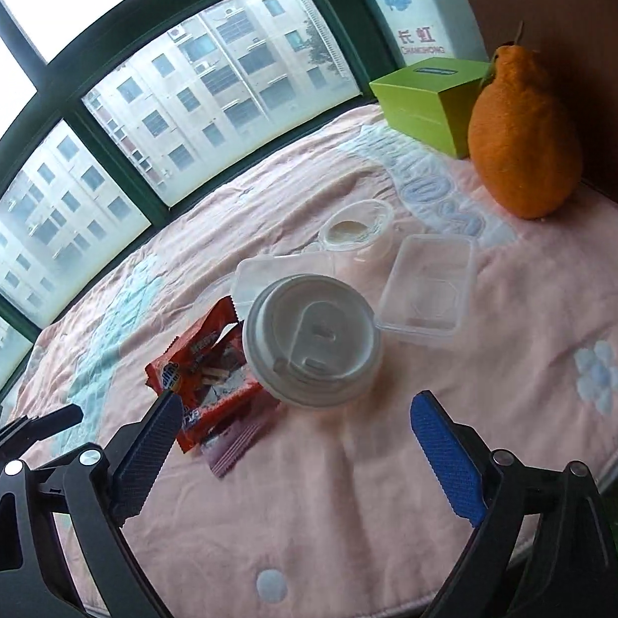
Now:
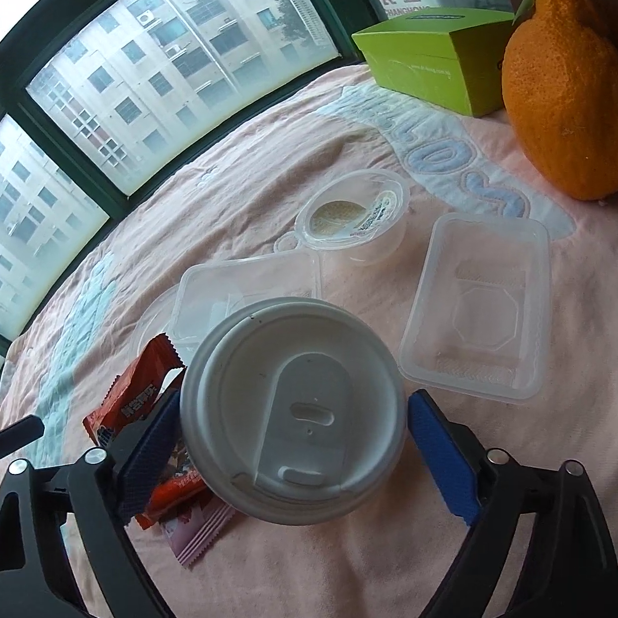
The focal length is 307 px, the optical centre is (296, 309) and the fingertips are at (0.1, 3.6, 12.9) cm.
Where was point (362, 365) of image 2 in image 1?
[353, 312]
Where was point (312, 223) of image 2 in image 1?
[330, 235]
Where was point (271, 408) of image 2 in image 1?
[299, 327]
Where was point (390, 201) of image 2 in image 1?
[382, 222]
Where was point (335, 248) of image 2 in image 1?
[344, 250]
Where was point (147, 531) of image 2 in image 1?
[187, 455]
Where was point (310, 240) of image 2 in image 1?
[328, 245]
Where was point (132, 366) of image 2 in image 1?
[201, 318]
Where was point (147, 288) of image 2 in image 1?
[195, 280]
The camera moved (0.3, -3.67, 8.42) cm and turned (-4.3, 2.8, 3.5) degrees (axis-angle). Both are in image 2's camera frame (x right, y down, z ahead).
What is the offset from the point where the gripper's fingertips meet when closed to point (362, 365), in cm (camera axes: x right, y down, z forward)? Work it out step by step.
Same point in image 1: (353, 312)
Lens distortion: small
With the camera's turn undone = (353, 312) rotated by (4.3, -2.8, -3.5) degrees = (337, 286)
Shift in y = 286 - 365 = -79 px
Pixels from centre = 286 - 309 = -23 px
Depth = (focal length * move down - pixels from centre * move ahead) / shift = (307 * (-3.67) - (-23) * 8.42) / (-79) = (-1126.69 - (-193.66)) / (-79) = -933.03 / (-79) = 11.8 cm
Right of the camera = (x - centre x) * depth / focal length = (362 - 296) * 11.8 / 307 = 2.5 cm
Down from the camera = (y - centre y) * depth / focal length = (365 - 309) * 11.8 / 307 = 2.2 cm
From the fingertips = (right, down, depth) - fingertips = (2.5, 2.2, 11.8) - (0.1, 3.6, 12.9) = (2.4, -1.4, -1.1) cm
Is that point where the fingertips would close? maybe
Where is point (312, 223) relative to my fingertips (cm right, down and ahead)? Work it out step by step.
Same point in image 1: (330, 235)
Lens distortion: too large to triangulate
Estimated depth ≈ 17.9 cm
Right of the camera ≈ 1.0 cm
Down from the camera ≈ -5.2 cm
From the fingertips = (right, down, depth) - fingertips = (1.0, -5.2, 17.9) - (0.1, 3.6, 12.9) = (0.9, -8.8, 5.0) cm
Is that point where the fingertips would close? no
